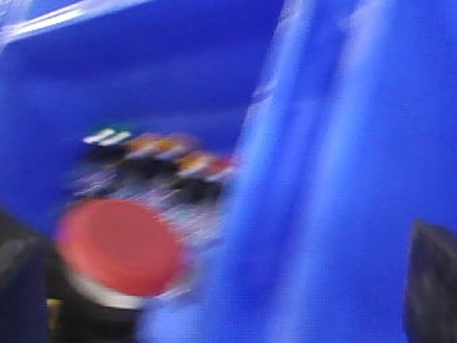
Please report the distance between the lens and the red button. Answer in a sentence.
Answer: The distance between the camera and the red button comes out to 18.3 centimetres.
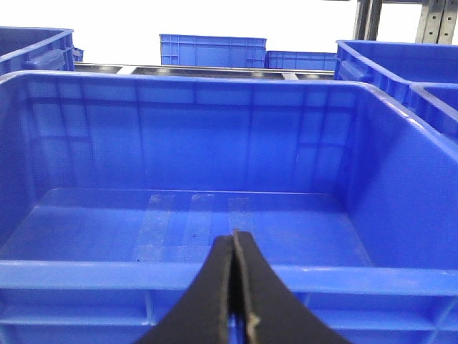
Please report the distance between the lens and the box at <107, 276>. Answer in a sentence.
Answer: The distance between the camera and the box at <107, 276> comes out to 14.8 centimetres.
